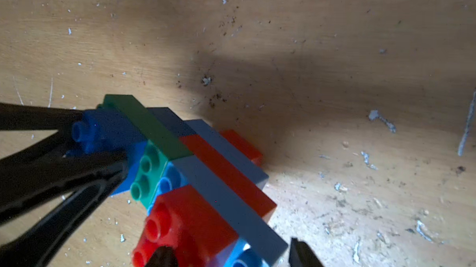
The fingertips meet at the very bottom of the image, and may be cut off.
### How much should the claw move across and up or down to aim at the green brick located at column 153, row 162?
left: 1.4 inches; up: 0.4 inches

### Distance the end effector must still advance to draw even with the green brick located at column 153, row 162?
1.5 inches

